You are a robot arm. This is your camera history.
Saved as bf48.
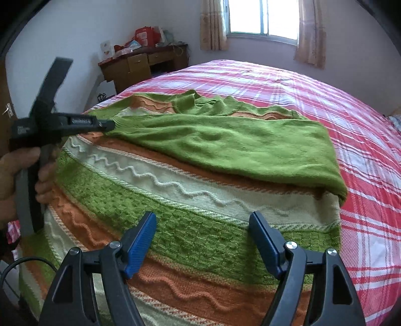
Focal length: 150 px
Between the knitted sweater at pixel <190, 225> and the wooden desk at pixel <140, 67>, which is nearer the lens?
the knitted sweater
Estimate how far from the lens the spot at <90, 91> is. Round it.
130 centimeters
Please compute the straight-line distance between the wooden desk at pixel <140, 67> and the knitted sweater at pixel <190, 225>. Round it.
178 centimeters
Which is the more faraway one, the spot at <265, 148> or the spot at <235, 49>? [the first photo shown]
the spot at <235, 49>
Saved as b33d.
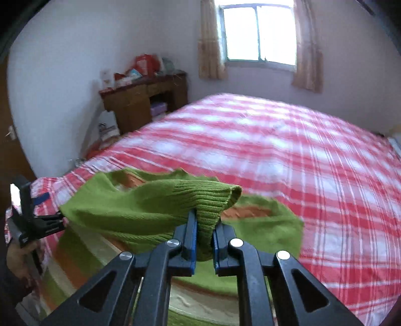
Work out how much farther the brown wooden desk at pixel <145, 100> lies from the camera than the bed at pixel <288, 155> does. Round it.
114 centimeters
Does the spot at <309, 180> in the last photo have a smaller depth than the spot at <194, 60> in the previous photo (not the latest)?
yes
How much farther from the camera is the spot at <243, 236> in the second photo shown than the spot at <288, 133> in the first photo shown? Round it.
4 centimeters
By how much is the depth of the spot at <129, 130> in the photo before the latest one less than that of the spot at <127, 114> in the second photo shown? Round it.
121 centimeters
